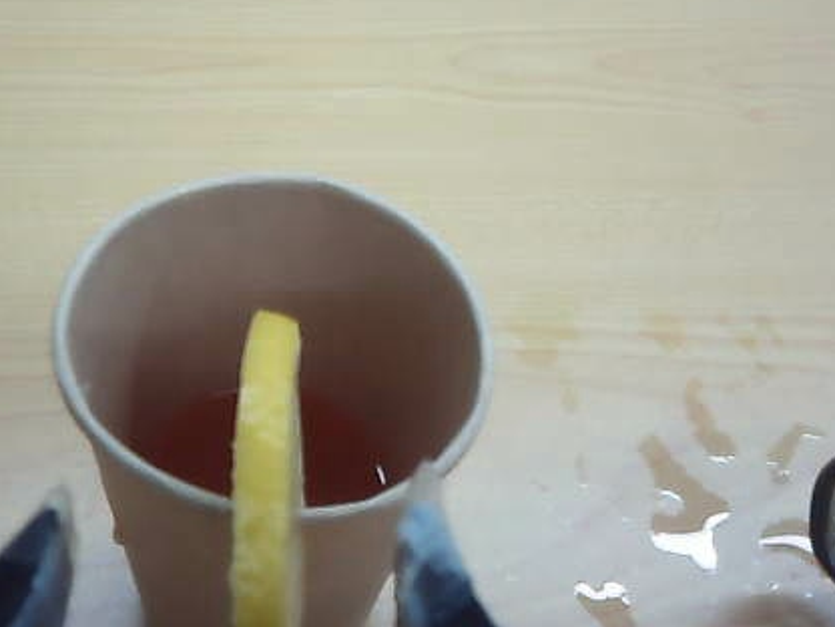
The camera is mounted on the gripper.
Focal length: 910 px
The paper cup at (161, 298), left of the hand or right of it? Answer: left
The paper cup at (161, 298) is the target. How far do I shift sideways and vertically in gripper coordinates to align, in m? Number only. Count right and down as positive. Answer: [-0.02, 0.03]
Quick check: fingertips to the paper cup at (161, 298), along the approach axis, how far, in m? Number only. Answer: 0.09
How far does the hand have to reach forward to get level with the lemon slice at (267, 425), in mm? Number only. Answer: 16
